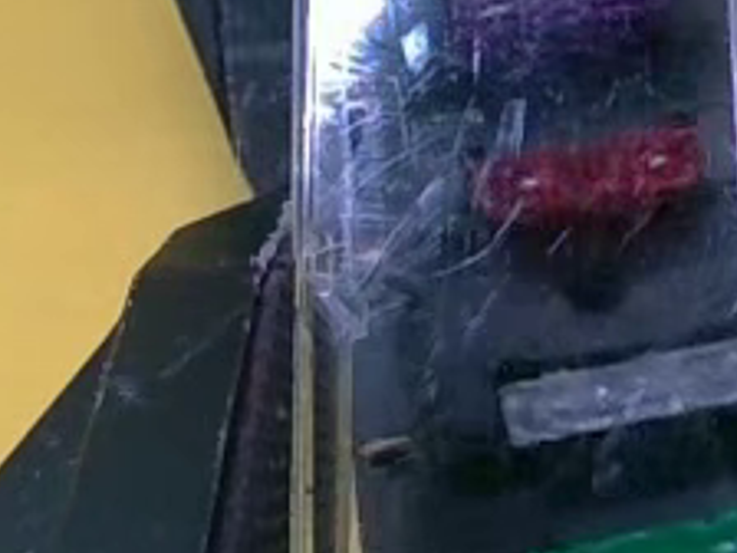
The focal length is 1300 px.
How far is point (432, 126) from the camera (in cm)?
9.7
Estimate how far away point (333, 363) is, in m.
0.093
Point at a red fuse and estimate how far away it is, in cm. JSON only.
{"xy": [626, 176], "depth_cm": 9.5}
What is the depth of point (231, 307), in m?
0.081
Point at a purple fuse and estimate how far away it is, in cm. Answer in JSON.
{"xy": [524, 18], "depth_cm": 10.0}
